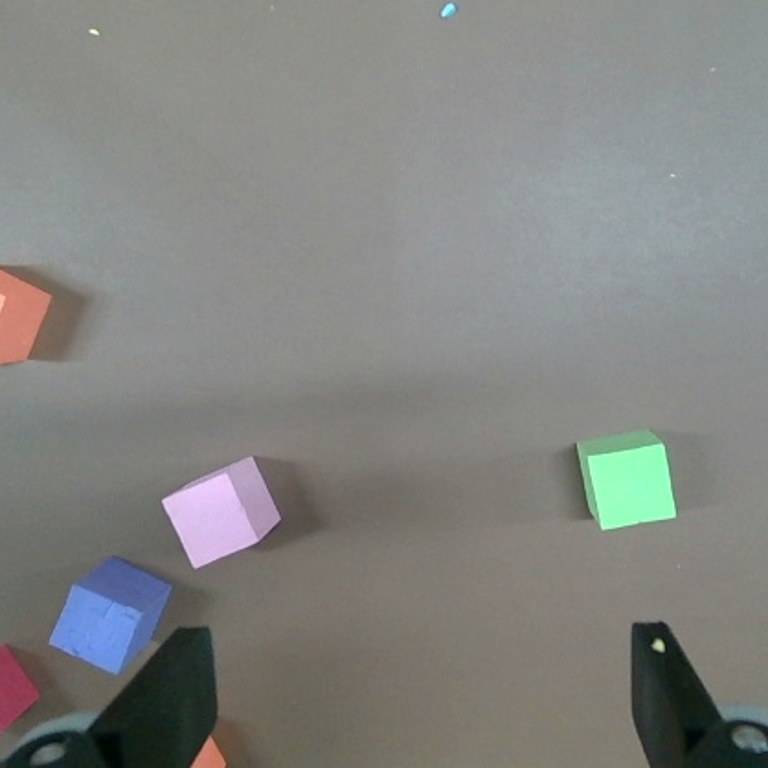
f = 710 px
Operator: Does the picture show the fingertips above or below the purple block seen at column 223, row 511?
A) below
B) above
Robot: A)
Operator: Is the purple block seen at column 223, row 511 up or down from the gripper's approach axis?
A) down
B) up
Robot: A)
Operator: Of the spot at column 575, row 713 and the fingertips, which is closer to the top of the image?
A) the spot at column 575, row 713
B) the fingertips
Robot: B)
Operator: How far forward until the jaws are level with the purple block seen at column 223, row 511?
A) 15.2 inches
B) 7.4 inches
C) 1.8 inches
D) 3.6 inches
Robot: A)
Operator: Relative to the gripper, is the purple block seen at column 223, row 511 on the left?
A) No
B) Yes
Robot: B)
